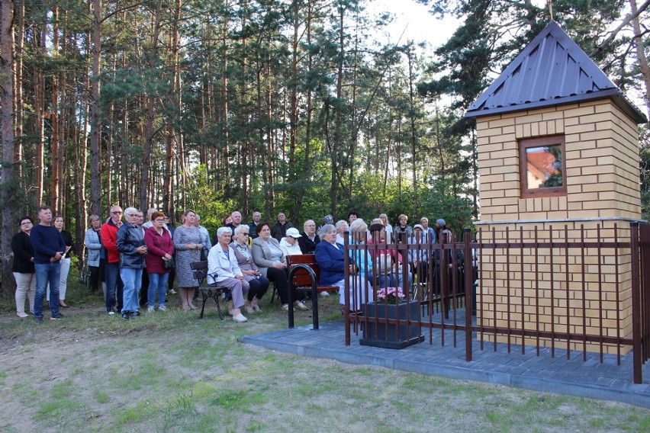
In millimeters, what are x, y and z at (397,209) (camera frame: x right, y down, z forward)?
(3309, -329, 23672)

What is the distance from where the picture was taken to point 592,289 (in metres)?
5.47

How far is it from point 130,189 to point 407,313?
31.9 meters

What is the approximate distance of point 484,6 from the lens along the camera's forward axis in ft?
58.5

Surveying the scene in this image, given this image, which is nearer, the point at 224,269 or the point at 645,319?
the point at 645,319

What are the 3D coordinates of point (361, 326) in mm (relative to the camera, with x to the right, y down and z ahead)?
(457, 1390, 6574)

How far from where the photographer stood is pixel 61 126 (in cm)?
2277

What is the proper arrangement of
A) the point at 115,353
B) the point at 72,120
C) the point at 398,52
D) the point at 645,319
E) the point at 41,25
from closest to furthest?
the point at 645,319 < the point at 115,353 < the point at 41,25 < the point at 398,52 < the point at 72,120

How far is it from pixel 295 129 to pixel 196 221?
475 inches

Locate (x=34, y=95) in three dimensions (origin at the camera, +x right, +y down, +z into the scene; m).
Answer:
(-12.15, -5.06, 21.81)

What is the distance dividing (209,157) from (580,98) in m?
25.2

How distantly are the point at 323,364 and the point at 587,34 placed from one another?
13.0m

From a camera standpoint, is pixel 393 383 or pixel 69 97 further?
pixel 69 97

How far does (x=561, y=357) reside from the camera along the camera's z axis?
17.0 feet

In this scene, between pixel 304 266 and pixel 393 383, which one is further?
pixel 304 266

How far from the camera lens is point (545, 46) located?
20.7ft

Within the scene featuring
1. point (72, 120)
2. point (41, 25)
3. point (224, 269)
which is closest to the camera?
point (224, 269)

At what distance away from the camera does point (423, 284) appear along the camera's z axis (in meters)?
6.36

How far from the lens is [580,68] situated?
5.78 metres

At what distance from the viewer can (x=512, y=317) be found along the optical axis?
604cm

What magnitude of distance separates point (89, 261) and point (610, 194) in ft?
34.9

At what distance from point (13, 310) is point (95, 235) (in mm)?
2108

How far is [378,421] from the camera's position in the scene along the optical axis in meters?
3.81
